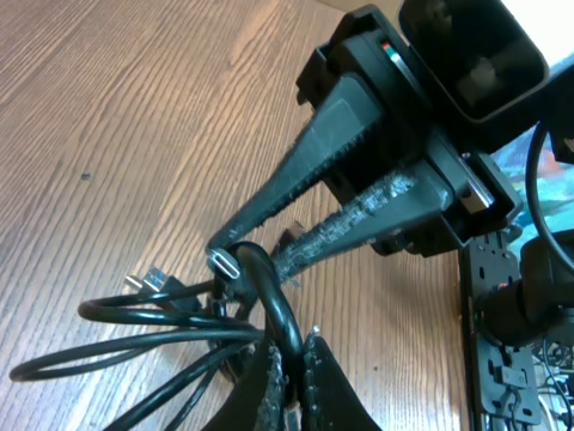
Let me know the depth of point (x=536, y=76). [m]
It's about 0.091 m away.

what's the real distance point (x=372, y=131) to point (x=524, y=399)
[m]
About 0.390 m apart.

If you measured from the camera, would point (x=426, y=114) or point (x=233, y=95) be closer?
That's point (x=426, y=114).

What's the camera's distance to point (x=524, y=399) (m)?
0.387 m from the camera.

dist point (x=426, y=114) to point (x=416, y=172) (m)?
roughly 0.025 m

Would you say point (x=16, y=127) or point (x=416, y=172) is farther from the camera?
Point (x=16, y=127) is deeper.

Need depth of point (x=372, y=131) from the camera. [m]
It's roughly 0.143 m from the lens.

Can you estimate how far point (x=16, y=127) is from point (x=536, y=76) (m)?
My estimate is 0.499 m.

